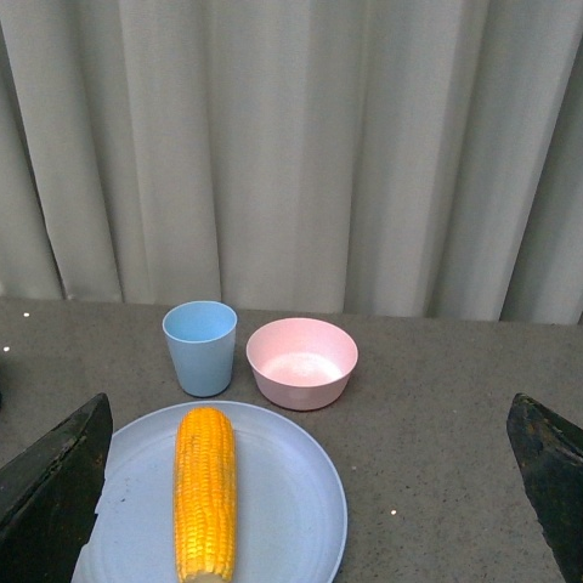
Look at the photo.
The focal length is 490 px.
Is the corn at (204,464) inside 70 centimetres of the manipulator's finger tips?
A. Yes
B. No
A. Yes
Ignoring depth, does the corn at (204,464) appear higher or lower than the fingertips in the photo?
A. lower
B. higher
A. lower
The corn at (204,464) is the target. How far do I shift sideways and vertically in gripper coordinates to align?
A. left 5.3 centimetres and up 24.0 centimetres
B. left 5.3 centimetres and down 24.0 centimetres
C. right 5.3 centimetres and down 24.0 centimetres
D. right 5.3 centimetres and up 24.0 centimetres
B. left 5.3 centimetres and down 24.0 centimetres
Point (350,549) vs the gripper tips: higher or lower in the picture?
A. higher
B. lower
B. lower
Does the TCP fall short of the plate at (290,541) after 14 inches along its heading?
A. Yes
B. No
B. No
